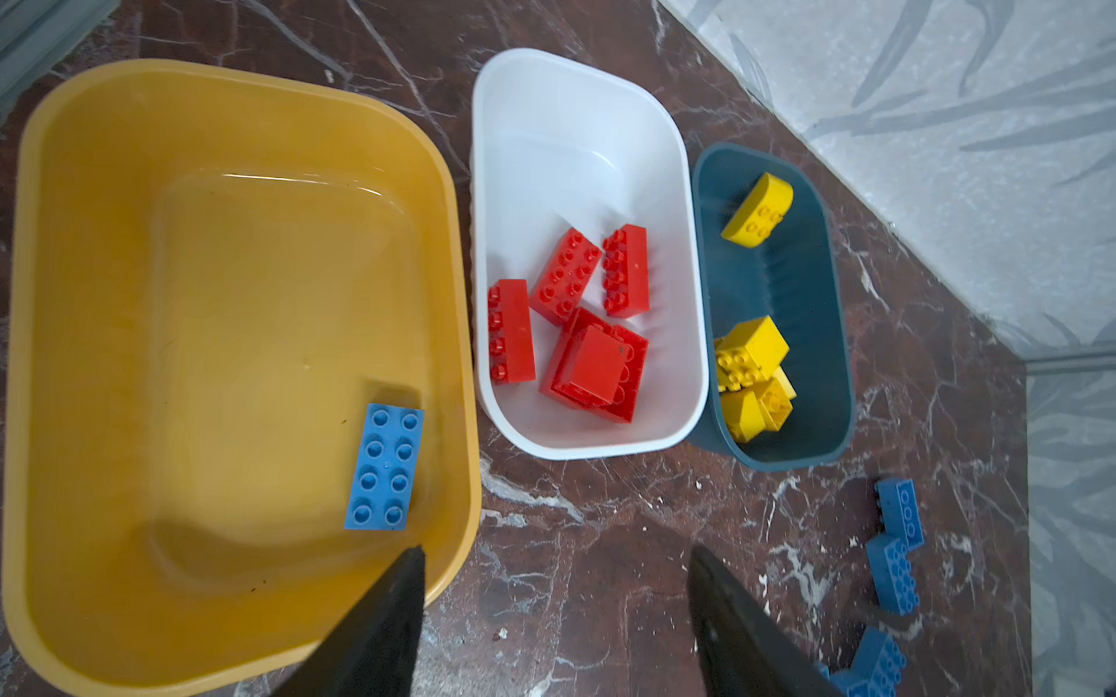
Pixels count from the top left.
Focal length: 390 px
Q1. If the gripper always grabs whichever remaining object is closest to the camera, would it grab the long blue lego at (889, 562) earlier than the blue brick at (378, 499)?
A1. No.

Q2. A gripper starting at the camera moves straight at a fixed speed. Which of the blue brick at (378, 499) or the long blue lego at (889, 562) takes more time to reach?
A2. The long blue lego.

